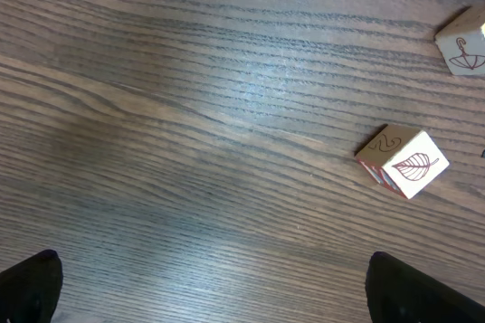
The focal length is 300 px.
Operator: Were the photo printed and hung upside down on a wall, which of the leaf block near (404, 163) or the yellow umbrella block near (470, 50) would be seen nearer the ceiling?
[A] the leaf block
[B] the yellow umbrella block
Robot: [A] the leaf block
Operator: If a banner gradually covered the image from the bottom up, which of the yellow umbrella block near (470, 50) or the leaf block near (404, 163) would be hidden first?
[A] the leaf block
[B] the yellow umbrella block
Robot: [A] the leaf block
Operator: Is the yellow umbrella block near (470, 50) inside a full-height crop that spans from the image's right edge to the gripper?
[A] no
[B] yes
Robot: [B] yes
